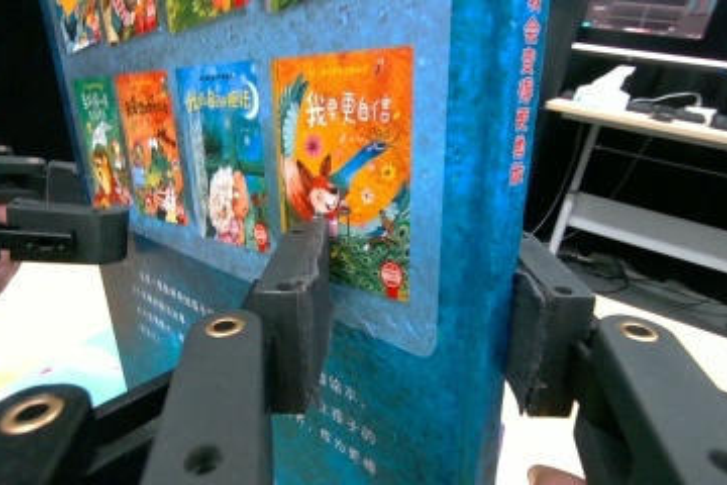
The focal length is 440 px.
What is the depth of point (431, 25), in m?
0.07
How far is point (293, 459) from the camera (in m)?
0.17
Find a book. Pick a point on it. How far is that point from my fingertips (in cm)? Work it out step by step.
Where the fingertips would meet: pixel (403, 267), depth ≈ 11.2 cm
Book: pixel (217, 87), depth ≈ 13.3 cm
Ahead = object depth − fingertip depth = 13.3 − 11.2 = 2.1 cm
Right of the fingertips ≈ -5.5 cm
Down from the fingertips ≈ -5.3 cm
Total distance = √(ahead² + right² + down²) = √(2.1² + (-5.5)² + (-5.3)²) = 7.9 cm
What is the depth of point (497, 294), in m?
0.08
